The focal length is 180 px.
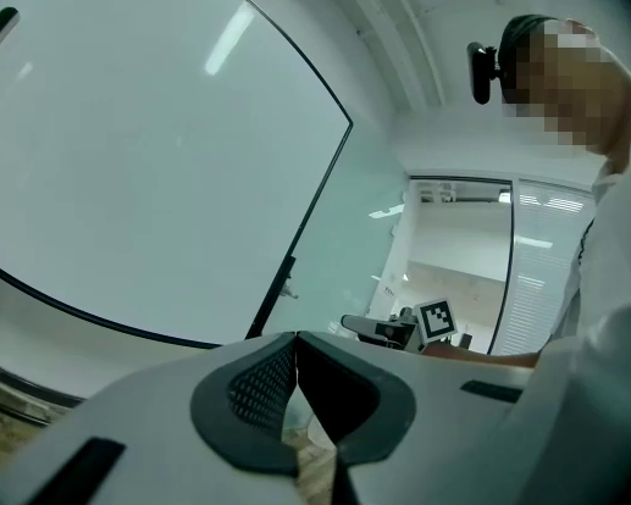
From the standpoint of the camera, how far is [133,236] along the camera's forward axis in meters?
0.248

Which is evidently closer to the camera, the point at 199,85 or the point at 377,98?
the point at 199,85

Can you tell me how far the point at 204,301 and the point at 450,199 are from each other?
2.881 metres

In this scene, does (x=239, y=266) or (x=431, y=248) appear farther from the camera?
(x=431, y=248)

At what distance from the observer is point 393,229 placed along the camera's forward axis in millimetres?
1291

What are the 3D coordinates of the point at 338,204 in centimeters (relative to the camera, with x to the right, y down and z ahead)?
(12.7, -25.7, 97.4)

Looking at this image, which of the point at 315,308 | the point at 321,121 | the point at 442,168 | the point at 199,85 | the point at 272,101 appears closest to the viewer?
the point at 199,85

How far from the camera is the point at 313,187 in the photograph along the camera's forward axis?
557 millimetres

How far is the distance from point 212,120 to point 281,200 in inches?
10.24

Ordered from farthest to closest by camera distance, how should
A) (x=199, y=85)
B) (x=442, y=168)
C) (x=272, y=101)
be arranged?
(x=442, y=168)
(x=272, y=101)
(x=199, y=85)

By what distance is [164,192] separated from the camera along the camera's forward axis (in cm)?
27.4

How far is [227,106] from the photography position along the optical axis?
0.315m

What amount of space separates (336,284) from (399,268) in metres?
1.437

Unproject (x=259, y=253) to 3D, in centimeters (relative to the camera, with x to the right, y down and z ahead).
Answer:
(-14.7, 0.2, 47.0)

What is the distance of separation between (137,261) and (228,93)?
41.5 cm

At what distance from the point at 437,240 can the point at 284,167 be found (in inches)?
96.54

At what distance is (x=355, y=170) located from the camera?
103.9cm

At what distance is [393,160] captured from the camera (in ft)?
4.132

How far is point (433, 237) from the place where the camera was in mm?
2284

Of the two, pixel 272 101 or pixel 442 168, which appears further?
pixel 442 168

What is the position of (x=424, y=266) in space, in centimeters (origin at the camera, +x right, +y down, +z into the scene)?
(145.4, 19.1, 234.3)

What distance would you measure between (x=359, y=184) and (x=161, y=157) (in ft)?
3.271

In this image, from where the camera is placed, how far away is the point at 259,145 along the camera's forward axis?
39.8cm
